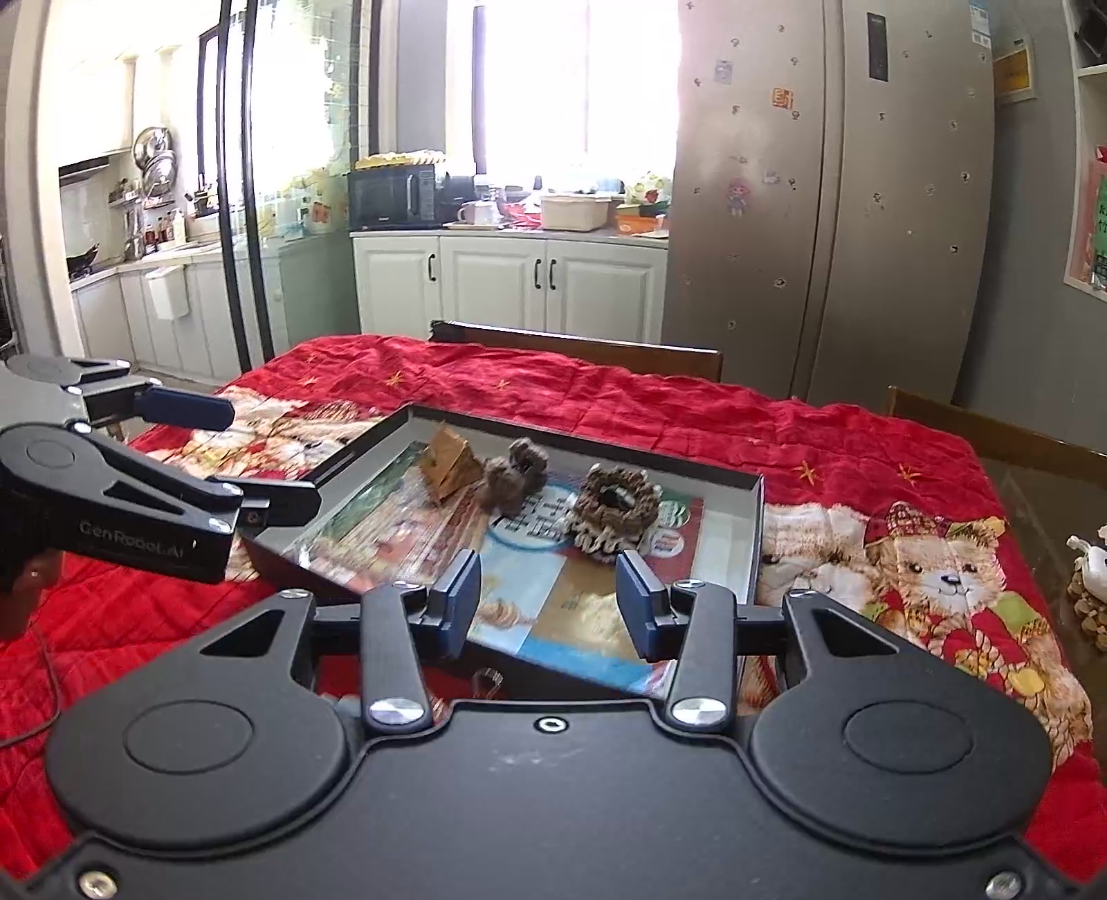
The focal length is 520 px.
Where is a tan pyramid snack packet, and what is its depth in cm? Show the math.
Position in the image: (450, 462)
Edges: (430, 440), (462, 489)
Size in the image = sqrt((462 - 430)^2 + (489 - 440)^2) = 59 px
Physical size ≈ 4.6 cm
Distance from the camera = focal length * physical size / size in the image = 520 * 4.6 / 59 = 40.5 cm
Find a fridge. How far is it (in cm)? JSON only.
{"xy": [831, 194], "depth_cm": 108.7}
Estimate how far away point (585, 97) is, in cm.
189.6
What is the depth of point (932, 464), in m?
0.445
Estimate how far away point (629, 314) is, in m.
1.799
